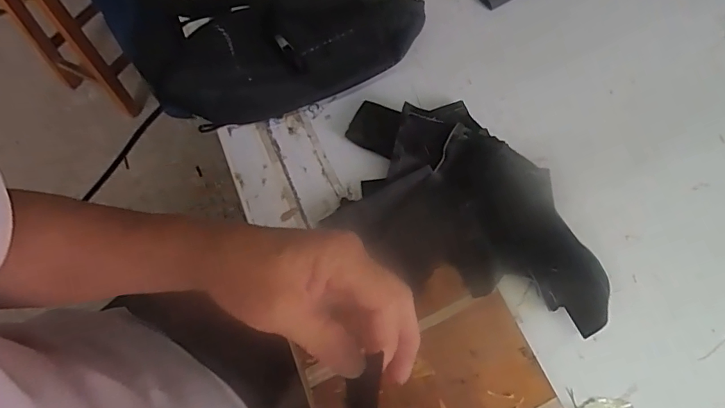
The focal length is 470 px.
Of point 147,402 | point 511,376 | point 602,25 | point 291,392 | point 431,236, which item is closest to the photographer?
point 147,402

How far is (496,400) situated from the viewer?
37.6 centimetres

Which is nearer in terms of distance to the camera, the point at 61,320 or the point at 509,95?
the point at 61,320

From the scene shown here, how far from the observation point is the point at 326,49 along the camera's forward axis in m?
0.494

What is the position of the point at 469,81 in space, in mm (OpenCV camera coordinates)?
(126, -143, 522)

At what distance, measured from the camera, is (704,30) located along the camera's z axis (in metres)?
0.518

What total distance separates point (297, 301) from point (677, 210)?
40.3 centimetres

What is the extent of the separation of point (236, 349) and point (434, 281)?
217mm

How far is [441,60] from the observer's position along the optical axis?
0.535 meters

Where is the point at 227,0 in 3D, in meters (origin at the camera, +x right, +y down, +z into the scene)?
(-0.140, -0.214, 0.488)

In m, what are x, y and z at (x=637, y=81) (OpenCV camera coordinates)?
(0.316, -0.140, 0.499)

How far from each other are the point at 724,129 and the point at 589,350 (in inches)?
11.66

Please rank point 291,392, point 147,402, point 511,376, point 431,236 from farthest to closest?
1. point 291,392
2. point 431,236
3. point 511,376
4. point 147,402

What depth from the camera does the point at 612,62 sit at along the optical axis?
0.509 m

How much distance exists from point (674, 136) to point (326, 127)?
379 millimetres

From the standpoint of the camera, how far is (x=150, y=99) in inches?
60.79

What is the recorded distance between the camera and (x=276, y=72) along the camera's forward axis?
18.25 inches

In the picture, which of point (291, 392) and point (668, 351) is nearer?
point (668, 351)

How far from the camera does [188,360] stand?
0.435 m

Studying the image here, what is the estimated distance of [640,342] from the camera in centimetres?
39.3

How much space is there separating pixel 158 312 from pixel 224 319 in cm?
6.3

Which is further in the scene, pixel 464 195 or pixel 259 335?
pixel 259 335

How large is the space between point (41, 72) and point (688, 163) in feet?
7.012
